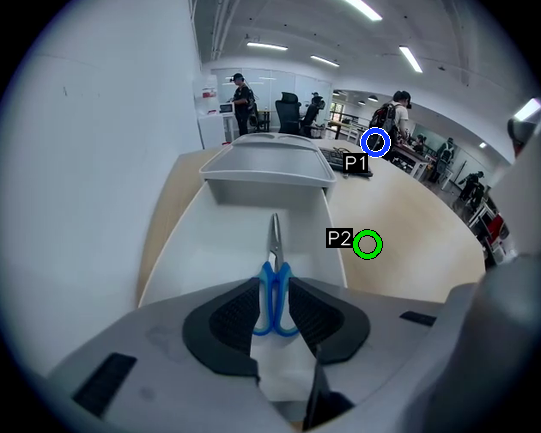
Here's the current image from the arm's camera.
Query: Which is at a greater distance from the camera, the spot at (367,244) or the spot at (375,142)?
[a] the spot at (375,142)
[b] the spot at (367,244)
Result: a
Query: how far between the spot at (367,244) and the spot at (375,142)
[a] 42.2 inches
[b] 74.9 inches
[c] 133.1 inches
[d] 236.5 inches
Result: b
